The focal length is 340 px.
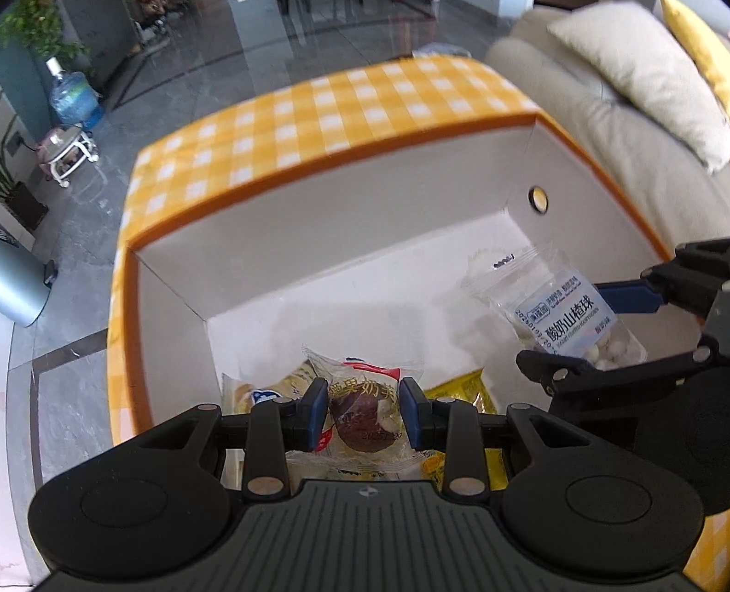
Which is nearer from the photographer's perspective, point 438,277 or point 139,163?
point 438,277

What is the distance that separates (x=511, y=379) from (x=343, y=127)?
0.329 metres

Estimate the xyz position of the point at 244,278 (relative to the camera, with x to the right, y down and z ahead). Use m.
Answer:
(-0.089, -0.013, 0.244)

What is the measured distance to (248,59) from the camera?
1471 mm

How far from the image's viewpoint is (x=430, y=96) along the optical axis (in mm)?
403

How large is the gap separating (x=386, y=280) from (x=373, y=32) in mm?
1957

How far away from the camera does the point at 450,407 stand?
0.326ft

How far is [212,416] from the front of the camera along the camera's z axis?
0.086m

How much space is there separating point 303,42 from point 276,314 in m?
1.940

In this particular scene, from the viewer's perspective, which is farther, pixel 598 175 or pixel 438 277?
pixel 438 277

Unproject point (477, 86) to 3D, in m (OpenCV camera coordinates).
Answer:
(0.163, -0.309, 0.417)

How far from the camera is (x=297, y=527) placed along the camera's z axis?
1.89 inches

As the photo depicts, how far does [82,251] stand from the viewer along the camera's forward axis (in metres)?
0.893

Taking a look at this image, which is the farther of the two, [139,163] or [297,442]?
[139,163]

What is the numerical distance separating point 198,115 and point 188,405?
4.813 ft

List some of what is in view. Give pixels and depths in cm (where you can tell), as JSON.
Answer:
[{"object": "clear-wrapped brown pastry", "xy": [363, 418]}, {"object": "pale sofa cushion", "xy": [652, 75]}, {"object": "blue water bottle", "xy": [72, 102]}, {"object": "yellow-and-white checked tablecloth", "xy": [348, 113], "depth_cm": 39.1}, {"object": "large open box", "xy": [319, 237], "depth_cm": 24.0}]

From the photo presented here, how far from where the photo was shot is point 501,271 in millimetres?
178

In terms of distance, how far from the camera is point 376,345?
9.86 inches
